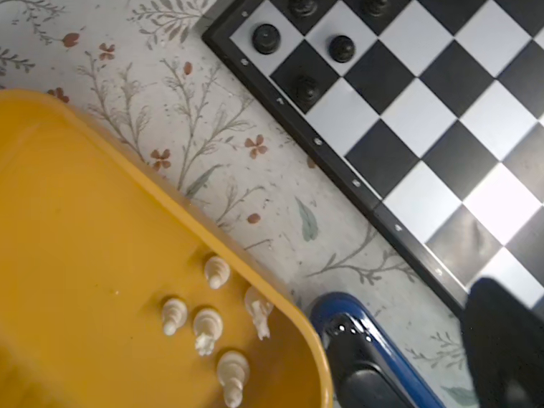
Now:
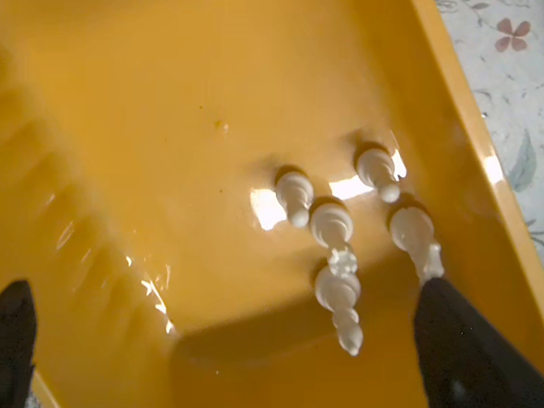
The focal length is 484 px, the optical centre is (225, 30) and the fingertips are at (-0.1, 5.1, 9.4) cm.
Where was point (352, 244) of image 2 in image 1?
[226, 331]
